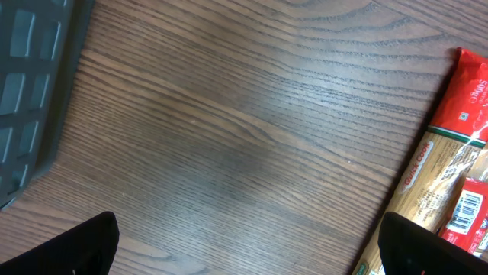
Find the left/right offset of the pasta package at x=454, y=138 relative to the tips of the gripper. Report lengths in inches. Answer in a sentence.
To be in line with the pasta package at x=454, y=138, the fingertips should slide 6.5 in to the right.

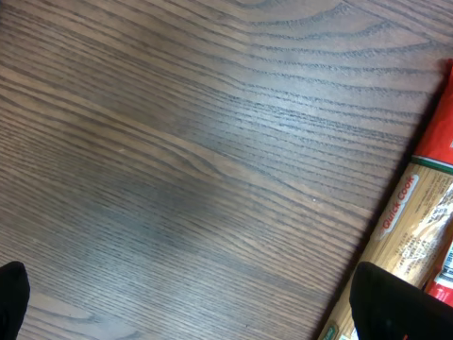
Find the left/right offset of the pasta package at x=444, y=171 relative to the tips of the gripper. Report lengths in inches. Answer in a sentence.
To be in line with the pasta package at x=444, y=171, the fingertips should slide 6.5 in to the right.

